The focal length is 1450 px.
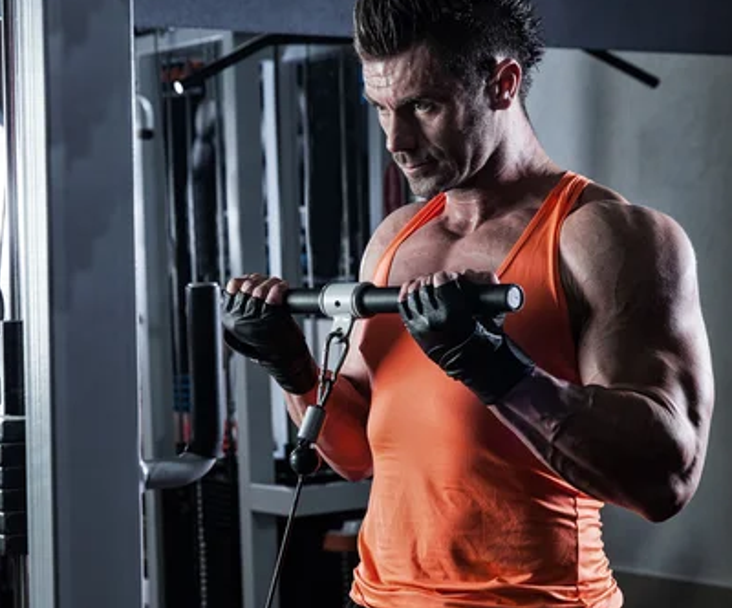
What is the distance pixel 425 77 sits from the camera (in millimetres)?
1670

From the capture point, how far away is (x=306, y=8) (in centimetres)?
256

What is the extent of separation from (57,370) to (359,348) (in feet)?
2.25

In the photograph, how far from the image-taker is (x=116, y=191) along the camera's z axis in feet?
4.02

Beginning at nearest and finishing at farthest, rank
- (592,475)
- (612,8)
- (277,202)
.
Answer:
(592,475) < (612,8) < (277,202)

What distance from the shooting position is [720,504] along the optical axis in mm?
4862

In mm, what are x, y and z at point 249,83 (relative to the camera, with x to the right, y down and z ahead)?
(-333, -632, 4155)

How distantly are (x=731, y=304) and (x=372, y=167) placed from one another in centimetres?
129

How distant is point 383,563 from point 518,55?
63 cm

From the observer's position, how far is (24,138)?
1.21 m

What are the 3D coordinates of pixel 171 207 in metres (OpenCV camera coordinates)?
(-0.63, -0.31, 4.69)

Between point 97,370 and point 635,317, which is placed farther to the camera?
point 635,317

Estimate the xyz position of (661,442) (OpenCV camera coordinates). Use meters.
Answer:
(0.31, 0.14, 1.50)

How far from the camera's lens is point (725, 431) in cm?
487

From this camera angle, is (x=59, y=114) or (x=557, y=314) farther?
(x=557, y=314)

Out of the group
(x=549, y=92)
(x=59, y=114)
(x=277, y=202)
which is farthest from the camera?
(x=549, y=92)

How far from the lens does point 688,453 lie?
153 cm

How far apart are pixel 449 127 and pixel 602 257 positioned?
24 centimetres

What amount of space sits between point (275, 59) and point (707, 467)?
79.5 inches

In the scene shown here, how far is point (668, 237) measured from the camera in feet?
5.32

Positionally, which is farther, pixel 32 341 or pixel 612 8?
pixel 612 8

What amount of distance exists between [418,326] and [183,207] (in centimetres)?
334

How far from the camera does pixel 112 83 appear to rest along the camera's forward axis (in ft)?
3.99
